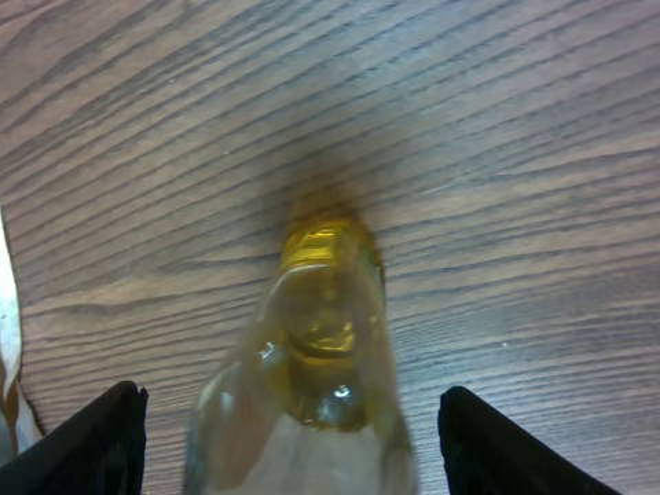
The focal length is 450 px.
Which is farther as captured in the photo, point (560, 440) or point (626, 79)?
point (560, 440)

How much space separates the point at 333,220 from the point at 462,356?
8.5 centimetres

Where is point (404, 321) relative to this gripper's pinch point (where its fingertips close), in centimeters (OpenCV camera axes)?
(3.9, -0.1, 10.8)

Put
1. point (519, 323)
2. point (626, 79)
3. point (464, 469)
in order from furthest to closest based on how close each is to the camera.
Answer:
point (519, 323), point (626, 79), point (464, 469)

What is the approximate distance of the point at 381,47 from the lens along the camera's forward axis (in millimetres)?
175

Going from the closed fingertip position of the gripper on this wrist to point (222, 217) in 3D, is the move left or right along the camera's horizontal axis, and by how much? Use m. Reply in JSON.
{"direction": "left", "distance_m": 0.042}

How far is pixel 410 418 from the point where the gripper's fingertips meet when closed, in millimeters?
136

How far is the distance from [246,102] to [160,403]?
154mm

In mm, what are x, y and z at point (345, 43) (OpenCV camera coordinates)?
(6, -81, 176)

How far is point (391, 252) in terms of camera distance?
0.195m

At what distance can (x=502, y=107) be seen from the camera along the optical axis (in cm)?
17.9

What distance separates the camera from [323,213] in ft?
0.633

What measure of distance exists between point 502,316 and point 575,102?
92 mm

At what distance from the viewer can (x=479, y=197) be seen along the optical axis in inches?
7.38

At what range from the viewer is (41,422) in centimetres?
23.0

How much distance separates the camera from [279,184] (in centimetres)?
19.1

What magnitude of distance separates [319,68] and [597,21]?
10.4 centimetres

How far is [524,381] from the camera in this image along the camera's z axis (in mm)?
206

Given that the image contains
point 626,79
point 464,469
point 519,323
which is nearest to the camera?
point 464,469

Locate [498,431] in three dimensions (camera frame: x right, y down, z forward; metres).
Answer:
(0.027, 0.030, 0.073)

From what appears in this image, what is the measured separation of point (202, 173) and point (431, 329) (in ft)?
0.401

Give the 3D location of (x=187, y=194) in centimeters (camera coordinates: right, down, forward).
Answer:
(-6.3, -2.3, 19.4)

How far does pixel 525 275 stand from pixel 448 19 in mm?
108

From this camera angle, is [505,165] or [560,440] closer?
[505,165]

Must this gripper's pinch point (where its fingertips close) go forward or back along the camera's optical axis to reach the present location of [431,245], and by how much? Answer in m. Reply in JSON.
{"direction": "forward", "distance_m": 0.099}

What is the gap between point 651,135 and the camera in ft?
0.585

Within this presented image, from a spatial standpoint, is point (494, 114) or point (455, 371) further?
point (455, 371)
